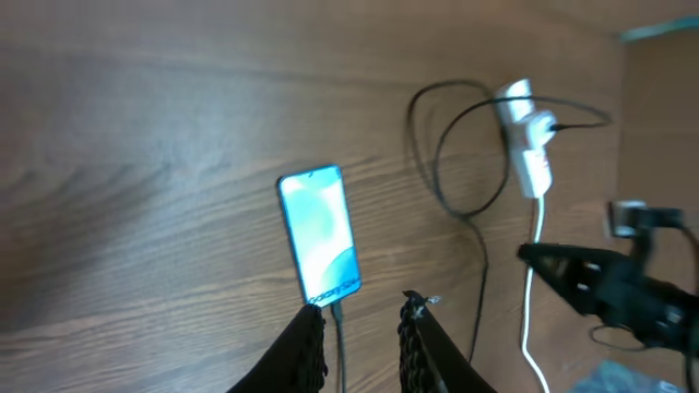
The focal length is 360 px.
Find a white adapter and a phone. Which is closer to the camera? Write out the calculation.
White adapter: at (530, 121), depth ≈ 54.8 cm
Phone: at (311, 189), depth ≈ 38.8 cm
Depths: 38.8 < 54.8
Answer: phone
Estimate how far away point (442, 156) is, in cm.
51.4
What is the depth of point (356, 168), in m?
0.430
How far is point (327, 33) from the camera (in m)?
0.394
